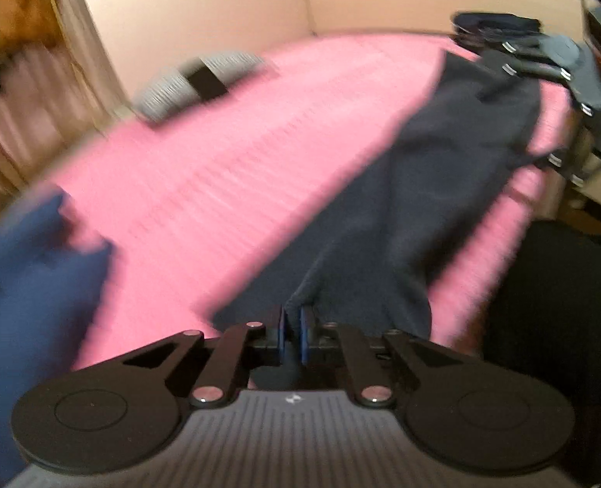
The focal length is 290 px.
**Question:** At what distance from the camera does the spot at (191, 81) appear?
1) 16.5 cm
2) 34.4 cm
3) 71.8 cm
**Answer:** 3) 71.8 cm

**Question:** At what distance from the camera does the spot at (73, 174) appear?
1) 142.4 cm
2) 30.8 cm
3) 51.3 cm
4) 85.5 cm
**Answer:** 4) 85.5 cm

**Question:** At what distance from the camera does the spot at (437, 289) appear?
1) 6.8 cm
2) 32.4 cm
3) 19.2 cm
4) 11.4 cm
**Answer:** 3) 19.2 cm

